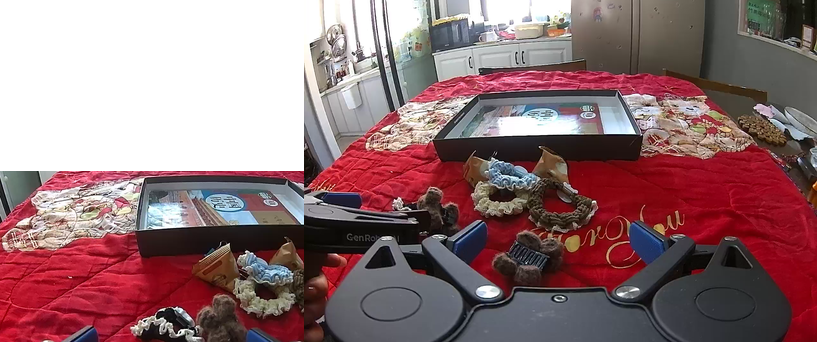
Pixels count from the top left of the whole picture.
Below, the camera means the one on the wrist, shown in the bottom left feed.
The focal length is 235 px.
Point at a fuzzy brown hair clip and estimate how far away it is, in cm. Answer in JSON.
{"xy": [223, 331], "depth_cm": 16.7}
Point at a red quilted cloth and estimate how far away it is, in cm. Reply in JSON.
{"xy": [51, 286], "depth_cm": 26.9}
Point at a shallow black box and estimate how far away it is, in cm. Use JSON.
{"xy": [240, 241], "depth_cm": 30.2}
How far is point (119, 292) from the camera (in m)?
0.256
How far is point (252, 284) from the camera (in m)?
0.233
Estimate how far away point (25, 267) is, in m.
0.298
